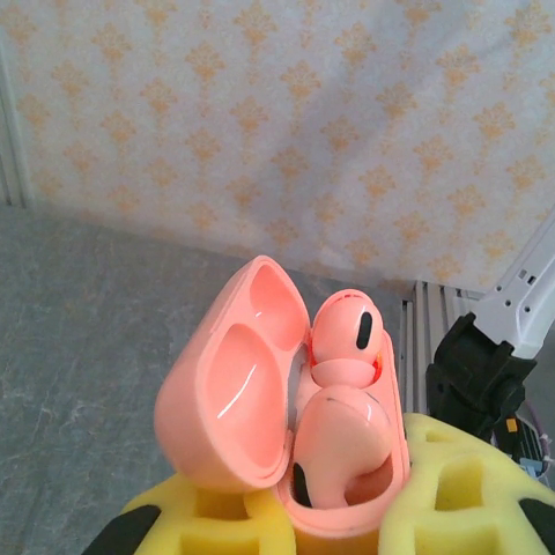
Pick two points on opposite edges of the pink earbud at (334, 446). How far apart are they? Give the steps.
Real size ≈ 1.5 cm
Edge pixels: (294, 446), (391, 446)
Apparent size = 391 - 294 = 97 px
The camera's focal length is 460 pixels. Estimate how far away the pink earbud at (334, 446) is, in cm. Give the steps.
Depth = focal length * real size / apparent size = 460 * 1.5 / 97 = 7.1 cm
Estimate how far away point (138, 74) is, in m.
0.679
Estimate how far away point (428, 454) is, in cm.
7.3
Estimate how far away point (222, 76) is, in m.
0.666
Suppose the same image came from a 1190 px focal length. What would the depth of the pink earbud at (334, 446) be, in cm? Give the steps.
Depth = focal length * real size / apparent size = 1190 * 1.5 / 97 = 18.4 cm
